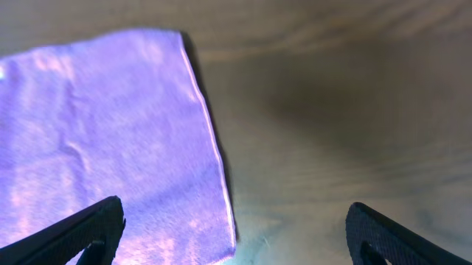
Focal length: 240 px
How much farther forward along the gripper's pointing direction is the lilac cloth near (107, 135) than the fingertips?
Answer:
16.9 cm
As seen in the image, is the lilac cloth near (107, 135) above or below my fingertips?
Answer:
above
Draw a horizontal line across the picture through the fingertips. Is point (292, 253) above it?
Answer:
no
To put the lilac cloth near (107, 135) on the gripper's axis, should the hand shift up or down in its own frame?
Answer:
down
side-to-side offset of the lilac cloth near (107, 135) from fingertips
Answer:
left by 14.3 cm
